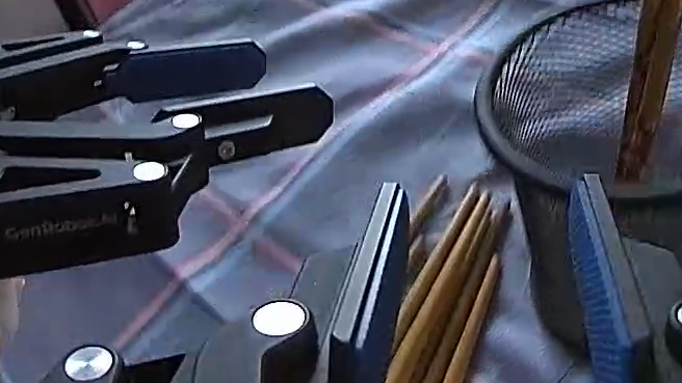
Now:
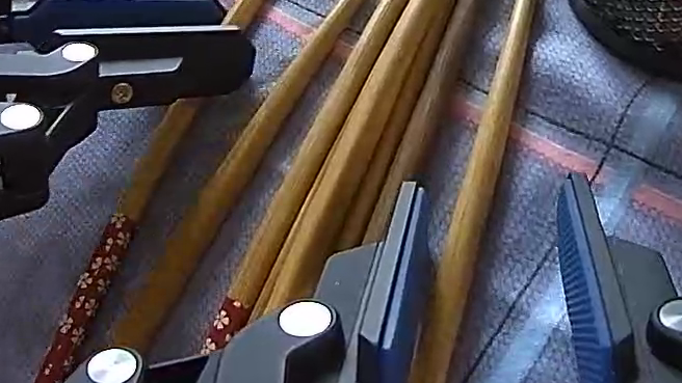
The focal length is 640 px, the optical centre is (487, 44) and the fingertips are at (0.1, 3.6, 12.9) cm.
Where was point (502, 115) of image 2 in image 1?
[464, 362]
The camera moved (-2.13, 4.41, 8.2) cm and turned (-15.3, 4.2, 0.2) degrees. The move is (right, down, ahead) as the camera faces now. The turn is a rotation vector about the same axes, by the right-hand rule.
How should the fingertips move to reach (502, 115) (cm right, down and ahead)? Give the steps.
Match in image 1: (464, 362)
Lens distortion: too large to triangulate
Depth by eye ≈ 13.9 cm
Right of the camera = (x - centre x) · depth / focal length = (502 - 487) · 13.9 / 640 = 0.3 cm
Down from the camera = (y - centre y) · depth / focal length = (115 - 44) · 13.9 / 640 = 1.5 cm
Offset = (right, down, depth) - fingertips = (0.3, 1.5, 13.9) - (0.1, 3.6, 12.9) = (0.2, -2.1, 1.0) cm
Would the fingertips close on that exact spot? maybe
